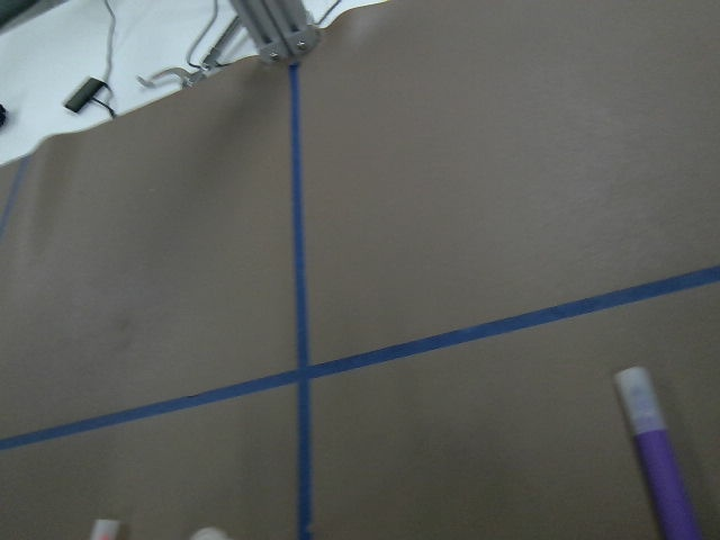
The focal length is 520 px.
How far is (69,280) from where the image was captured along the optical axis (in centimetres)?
50.1

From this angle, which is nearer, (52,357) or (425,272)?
(425,272)

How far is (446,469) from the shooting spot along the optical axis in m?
0.320

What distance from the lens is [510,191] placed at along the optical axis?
38.5cm

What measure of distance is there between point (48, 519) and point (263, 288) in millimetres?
240

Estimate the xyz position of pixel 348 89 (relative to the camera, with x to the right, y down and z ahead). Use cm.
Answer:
(-1.1, -16.7, 48.4)

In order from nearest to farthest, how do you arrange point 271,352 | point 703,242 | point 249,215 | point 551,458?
1. point 551,458
2. point 703,242
3. point 271,352
4. point 249,215

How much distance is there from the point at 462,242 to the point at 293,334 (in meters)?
0.145

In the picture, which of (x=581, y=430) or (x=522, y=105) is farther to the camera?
(x=522, y=105)

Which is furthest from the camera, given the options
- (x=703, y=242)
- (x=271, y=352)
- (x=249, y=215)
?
(x=249, y=215)

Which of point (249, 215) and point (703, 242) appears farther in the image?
point (249, 215)

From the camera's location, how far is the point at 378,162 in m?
0.436

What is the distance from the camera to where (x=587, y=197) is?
363mm

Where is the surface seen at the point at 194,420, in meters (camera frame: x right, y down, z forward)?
(-0.125, 0.115, 0.392)

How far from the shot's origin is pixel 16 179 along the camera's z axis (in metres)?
0.601

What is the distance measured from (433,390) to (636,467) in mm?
122

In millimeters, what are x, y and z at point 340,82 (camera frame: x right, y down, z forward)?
(-19, -176, 491)

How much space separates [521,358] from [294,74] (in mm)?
355

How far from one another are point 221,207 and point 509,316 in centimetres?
27.5

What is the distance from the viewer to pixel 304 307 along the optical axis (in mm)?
402

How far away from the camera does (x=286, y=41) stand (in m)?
0.535

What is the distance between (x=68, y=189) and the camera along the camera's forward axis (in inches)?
22.08
